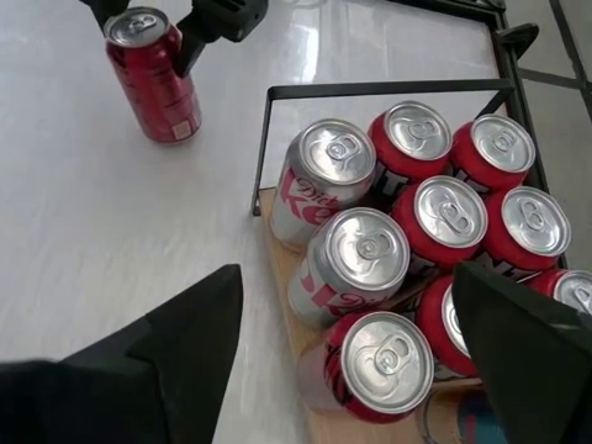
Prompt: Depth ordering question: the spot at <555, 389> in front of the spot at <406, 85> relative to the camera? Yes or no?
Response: Yes

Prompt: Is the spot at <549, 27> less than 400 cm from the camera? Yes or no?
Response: Yes

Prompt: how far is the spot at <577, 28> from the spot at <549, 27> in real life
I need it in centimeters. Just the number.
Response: 19.4

